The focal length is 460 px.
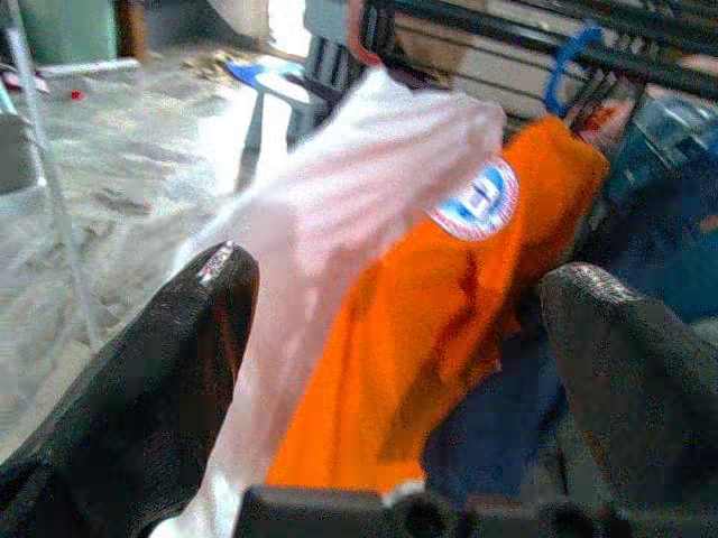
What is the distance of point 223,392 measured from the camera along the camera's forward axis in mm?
84

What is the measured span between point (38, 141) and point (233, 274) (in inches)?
40.02

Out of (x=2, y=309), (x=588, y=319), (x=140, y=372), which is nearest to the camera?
(x=140, y=372)

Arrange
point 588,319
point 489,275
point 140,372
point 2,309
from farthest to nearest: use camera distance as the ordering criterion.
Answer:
point 2,309 > point 489,275 > point 588,319 > point 140,372

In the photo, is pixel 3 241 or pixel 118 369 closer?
pixel 118 369

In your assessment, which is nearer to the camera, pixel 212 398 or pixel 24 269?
pixel 212 398

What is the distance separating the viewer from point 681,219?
34.7cm

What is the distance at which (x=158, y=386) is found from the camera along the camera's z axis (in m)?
0.06

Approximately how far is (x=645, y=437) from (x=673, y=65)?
0.36 meters

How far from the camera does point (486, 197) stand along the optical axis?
0.31m

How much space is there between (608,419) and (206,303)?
0.07 meters

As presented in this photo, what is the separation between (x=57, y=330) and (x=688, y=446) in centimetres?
119.2

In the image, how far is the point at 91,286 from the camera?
1.11 m

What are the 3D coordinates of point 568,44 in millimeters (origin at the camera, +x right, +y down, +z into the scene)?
(148, -160, 327)

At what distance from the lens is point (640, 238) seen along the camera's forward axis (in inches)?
13.89

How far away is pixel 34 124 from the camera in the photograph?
872 millimetres

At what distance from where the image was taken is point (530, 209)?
13.75 inches

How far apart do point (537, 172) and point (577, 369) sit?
0.29 m

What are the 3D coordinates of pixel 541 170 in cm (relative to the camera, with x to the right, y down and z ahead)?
(13.9, -7.5, 35.2)

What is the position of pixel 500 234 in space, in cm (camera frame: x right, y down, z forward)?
(9.7, -2.2, 31.6)

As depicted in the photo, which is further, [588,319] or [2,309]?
[2,309]

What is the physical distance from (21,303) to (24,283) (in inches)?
2.69

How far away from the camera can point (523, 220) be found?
0.34m
